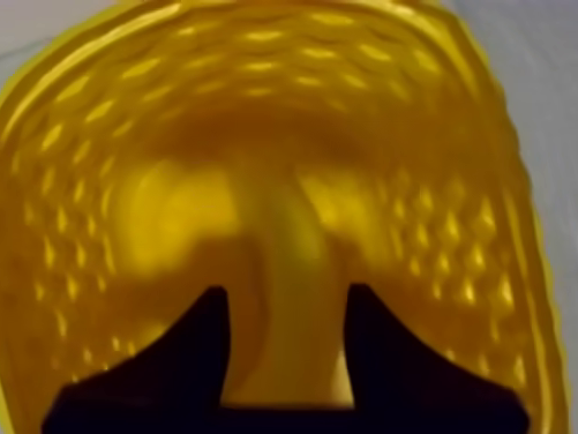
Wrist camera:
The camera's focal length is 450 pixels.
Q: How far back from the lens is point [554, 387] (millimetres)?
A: Approximately 221 millimetres.
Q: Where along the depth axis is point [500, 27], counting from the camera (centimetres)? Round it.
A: It's 25 centimetres away.
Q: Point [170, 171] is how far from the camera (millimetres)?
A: 225 millimetres, roughly.
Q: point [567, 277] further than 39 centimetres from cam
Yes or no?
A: no
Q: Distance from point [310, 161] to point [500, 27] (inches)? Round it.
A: Estimated: 6 inches.
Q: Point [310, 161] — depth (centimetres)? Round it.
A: It's roughly 22 centimetres from the lens.
